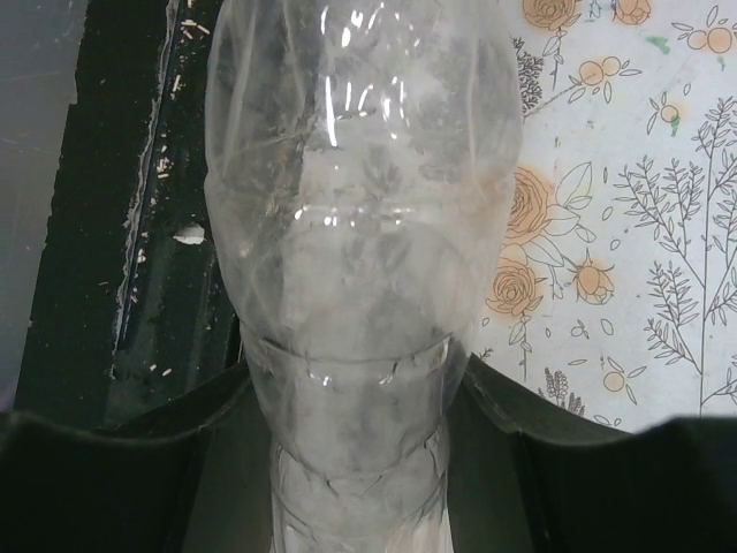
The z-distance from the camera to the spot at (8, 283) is 25.5 centimeters.
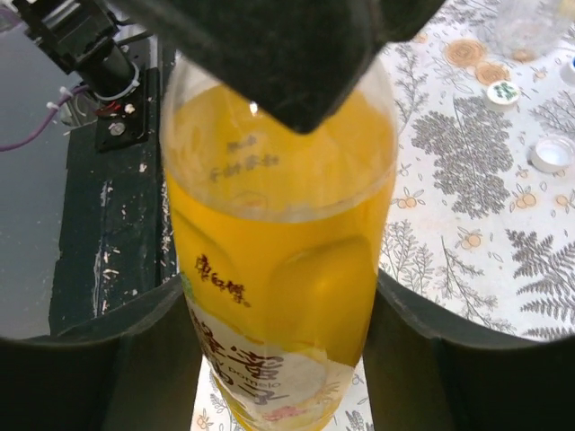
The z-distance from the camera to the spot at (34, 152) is 46.6 centimeters.
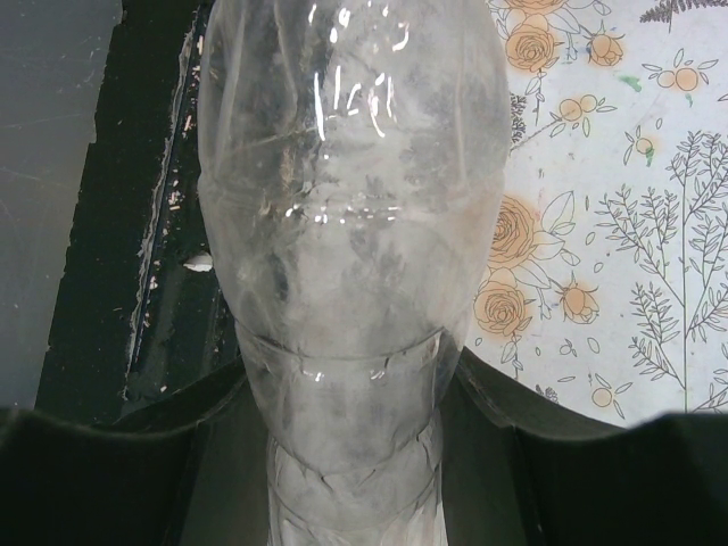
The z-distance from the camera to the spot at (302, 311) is 7.0 centimeters.
